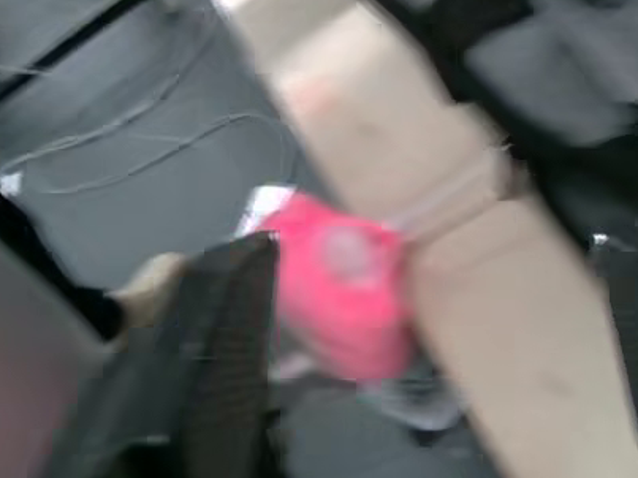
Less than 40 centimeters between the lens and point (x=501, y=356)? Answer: Yes
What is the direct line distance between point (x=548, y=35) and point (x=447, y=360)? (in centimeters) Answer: About 13 centimeters apart.
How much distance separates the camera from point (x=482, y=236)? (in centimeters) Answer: 25 centimeters.
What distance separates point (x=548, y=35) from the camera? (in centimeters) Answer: 24 centimeters, roughly.
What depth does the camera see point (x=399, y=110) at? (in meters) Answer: It's roughly 0.30 meters from the lens.
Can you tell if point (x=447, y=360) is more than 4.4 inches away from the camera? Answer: Yes
